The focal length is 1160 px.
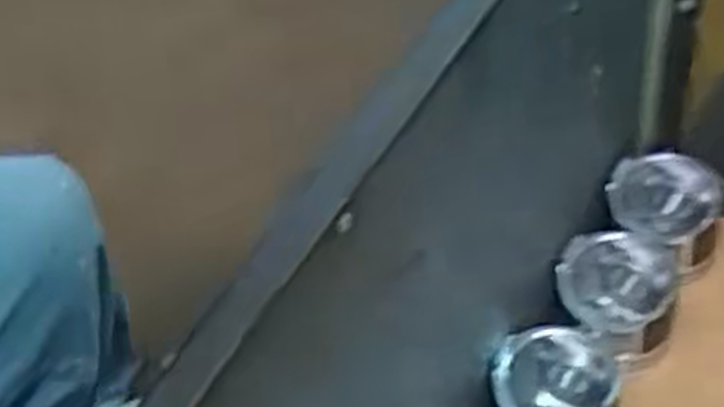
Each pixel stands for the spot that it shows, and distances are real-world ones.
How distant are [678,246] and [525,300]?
13.2 centimetres

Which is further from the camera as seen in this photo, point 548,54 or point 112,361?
point 112,361

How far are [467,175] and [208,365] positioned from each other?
0.219 meters

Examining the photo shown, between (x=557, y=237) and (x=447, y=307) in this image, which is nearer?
(x=447, y=307)

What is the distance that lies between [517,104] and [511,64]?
0.043 meters

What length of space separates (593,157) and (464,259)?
0.612 ft

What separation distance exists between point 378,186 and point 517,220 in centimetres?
22.8

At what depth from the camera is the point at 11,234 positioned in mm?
713

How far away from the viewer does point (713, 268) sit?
84.6 cm

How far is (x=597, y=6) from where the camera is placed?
681 millimetres

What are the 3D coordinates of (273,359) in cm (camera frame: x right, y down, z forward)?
(-3.7, 6.6, 49.9)

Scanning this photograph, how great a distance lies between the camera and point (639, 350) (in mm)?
799

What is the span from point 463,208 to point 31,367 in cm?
30.4

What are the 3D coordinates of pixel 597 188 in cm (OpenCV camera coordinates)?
(17.0, -1.2, 82.9)

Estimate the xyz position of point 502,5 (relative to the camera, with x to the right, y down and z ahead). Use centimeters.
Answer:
(6.7, -9.4, 56.0)

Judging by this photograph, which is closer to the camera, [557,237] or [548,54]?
[548,54]

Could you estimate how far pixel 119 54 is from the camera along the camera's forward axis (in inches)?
70.76

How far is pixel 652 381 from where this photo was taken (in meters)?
0.814

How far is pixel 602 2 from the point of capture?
2.227ft

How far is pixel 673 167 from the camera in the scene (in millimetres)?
855

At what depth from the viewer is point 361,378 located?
0.583 metres
